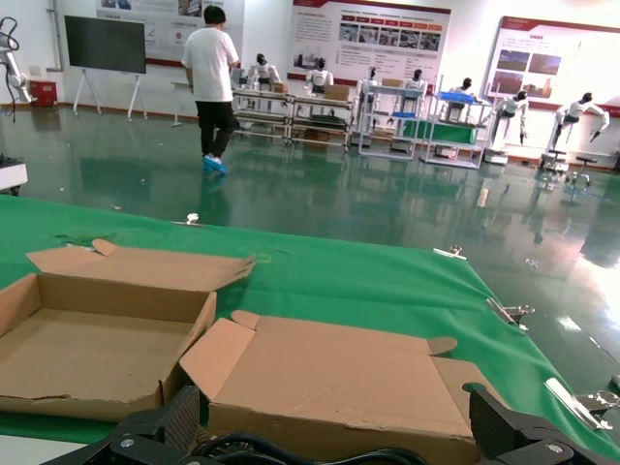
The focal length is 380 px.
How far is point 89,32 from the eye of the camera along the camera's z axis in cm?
584.8

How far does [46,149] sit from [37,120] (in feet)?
5.343

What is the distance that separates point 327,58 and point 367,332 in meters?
6.576

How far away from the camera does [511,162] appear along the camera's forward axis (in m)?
6.348

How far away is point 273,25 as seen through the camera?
617.5cm

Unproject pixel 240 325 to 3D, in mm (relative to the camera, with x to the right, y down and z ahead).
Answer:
(-92, 117, 490)

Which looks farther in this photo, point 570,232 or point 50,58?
point 50,58

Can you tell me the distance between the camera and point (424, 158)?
20.153 ft

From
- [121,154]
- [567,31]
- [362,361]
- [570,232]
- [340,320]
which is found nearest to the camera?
[362,361]

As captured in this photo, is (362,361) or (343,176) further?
(343,176)

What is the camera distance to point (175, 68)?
6.245m

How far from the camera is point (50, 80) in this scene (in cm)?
602.8

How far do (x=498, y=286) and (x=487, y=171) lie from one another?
370.3 centimetres

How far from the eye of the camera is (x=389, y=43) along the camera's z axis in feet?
20.384

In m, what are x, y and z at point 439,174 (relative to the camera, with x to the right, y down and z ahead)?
(1.795, -0.849, 5.348)

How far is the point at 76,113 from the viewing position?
618.3 centimetres

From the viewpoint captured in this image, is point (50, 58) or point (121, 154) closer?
point (121, 154)

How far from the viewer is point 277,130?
6.343m

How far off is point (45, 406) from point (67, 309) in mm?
218

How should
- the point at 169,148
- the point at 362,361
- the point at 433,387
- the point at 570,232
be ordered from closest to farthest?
the point at 433,387 < the point at 362,361 < the point at 570,232 < the point at 169,148

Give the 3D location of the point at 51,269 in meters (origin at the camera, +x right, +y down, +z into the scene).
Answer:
(-0.362, 0.048, 0.522)

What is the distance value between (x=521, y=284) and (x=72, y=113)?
6843 mm

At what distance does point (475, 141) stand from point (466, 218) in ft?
7.697
